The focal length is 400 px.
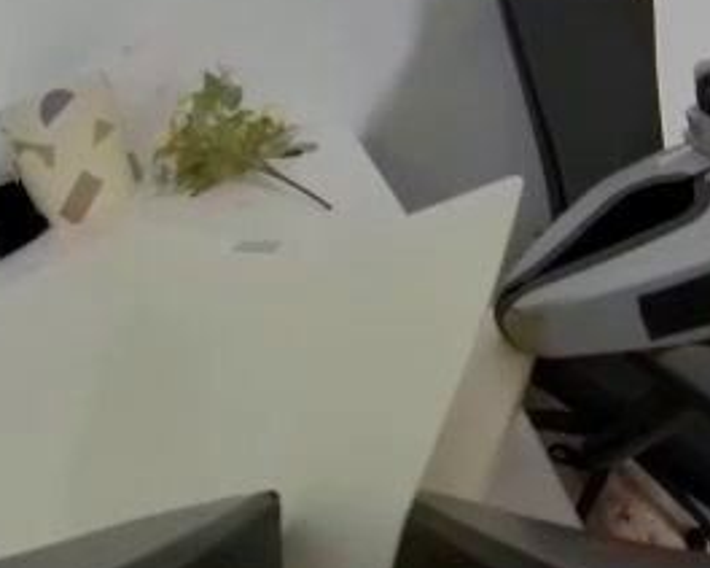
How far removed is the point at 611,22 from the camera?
19.59 inches

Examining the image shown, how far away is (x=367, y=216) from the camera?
1.261 ft

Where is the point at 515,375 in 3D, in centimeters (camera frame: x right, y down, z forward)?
(6.2, 3.5, 15.0)

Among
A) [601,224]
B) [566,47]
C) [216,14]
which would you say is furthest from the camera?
[216,14]

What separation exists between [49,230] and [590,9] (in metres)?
0.834

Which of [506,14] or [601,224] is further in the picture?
[506,14]

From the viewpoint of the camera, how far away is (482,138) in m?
0.725

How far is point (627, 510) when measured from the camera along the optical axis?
792mm

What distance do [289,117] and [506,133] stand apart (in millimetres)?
404

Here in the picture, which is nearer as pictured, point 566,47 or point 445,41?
point 566,47

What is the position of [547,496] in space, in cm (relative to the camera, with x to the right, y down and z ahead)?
(9.0, 9.6, 16.5)

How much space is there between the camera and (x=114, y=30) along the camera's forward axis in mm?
503

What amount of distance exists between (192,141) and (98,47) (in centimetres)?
26.3

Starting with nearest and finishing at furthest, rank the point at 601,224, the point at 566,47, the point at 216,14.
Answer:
the point at 601,224, the point at 566,47, the point at 216,14

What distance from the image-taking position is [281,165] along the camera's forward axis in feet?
1.785

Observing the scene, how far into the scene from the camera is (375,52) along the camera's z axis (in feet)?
2.003

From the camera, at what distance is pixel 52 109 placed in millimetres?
416

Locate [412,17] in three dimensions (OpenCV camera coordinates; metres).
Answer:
(0.100, -0.429, 0.591)

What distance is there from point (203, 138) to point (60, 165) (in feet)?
0.665

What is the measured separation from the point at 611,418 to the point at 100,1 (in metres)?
0.961

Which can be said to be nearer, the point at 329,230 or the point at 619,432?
the point at 329,230

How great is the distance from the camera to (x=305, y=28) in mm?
569

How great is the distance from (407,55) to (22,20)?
62.4 cm
